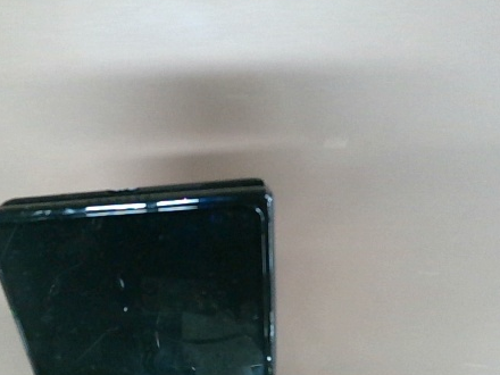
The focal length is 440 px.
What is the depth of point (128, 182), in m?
0.243
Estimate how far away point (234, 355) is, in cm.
12.3
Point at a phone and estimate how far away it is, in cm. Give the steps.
Position in the image: (139, 290)
Edges: (28, 353), (273, 345)
Apparent size = √((273 - 28)² + (353 - 345)²) = 245 px
Actual size ≈ 7.0 cm
Distance = focal length · actual size / apparent size = 440 · 7.0 / 245 = 12.6 cm
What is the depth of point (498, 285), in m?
0.260
